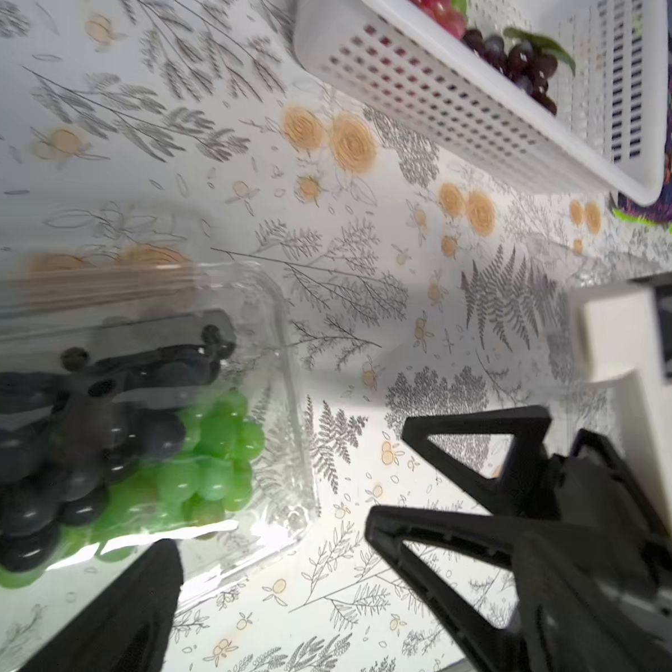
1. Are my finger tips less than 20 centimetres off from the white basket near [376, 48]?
No.
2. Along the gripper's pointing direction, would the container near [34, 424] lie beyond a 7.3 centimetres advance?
No.
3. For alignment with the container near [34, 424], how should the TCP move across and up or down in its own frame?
10.4 centimetres left, 0.6 centimetres up.
